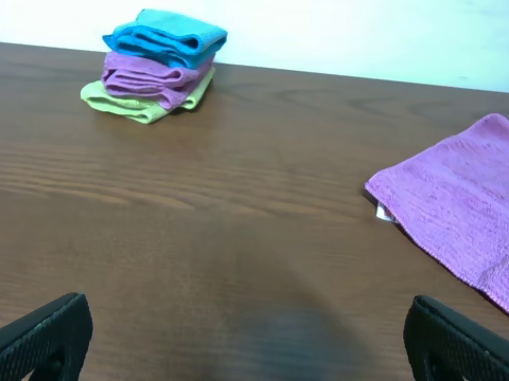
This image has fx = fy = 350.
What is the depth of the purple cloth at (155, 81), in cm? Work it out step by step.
Real size ≈ 11.7 cm
Edge pixels: (102, 77), (197, 85)
Size in the image = √((197 − 102)² + (85 − 77)²) = 95 px
Depth = focal length × real size ÷ size in the image = 350 × 11.7 ÷ 95 = 43.1 cm
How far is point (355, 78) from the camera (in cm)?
58.9
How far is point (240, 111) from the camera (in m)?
0.47
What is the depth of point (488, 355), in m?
0.06
